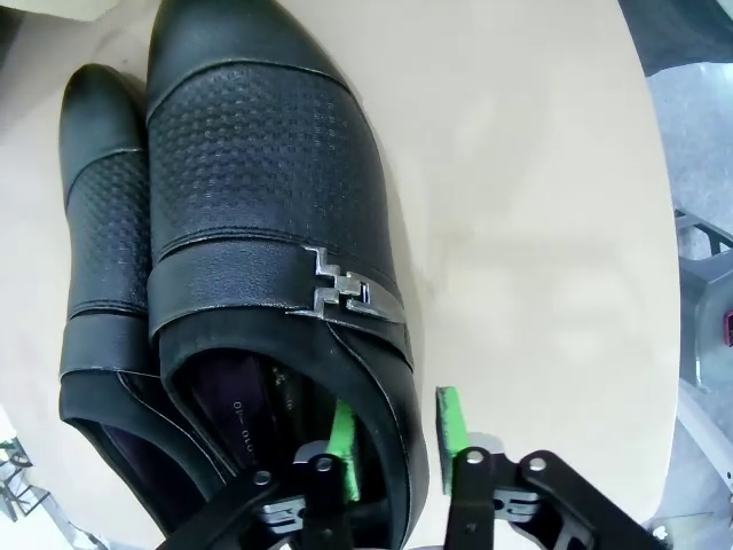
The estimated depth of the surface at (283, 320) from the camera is 11 cm.
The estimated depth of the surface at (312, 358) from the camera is 11 cm.
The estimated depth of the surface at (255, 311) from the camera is 11 cm.
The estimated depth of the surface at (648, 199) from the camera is 16 cm.
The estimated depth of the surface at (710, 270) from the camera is 60 cm.
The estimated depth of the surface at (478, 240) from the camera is 18 cm.
